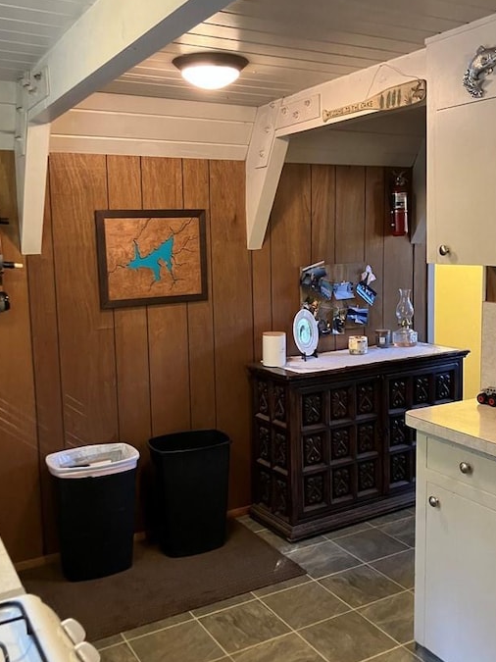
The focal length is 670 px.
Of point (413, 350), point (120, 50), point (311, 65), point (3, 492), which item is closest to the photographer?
point (120, 50)

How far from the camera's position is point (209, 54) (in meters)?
2.43

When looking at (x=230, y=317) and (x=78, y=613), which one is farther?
(x=230, y=317)

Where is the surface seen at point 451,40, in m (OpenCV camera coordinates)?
(0.68, -0.98, 2.25)

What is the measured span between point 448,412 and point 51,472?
176 cm

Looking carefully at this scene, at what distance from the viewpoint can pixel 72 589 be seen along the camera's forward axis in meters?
3.03

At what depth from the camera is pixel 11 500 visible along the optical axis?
10.5 ft

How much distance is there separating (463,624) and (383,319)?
2213 millimetres

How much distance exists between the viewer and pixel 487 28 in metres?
2.12

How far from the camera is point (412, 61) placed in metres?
2.48

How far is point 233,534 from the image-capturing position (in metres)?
3.55

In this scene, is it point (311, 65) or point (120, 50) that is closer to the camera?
point (120, 50)

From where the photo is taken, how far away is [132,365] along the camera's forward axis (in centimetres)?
344

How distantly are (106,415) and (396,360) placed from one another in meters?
1.58

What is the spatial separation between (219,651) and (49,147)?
227 centimetres

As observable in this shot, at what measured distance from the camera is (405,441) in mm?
3846

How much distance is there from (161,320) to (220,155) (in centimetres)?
93

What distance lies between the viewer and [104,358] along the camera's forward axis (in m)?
3.36

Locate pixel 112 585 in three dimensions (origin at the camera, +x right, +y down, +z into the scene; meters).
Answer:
(-0.61, 1.15, 3.05)

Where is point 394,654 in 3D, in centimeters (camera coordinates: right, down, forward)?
(54, 120, 249)

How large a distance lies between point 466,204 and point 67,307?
1.90 m

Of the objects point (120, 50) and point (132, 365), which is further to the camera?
point (132, 365)

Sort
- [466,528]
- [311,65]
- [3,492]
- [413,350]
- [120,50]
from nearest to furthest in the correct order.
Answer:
[120,50] < [466,528] < [311,65] < [3,492] < [413,350]
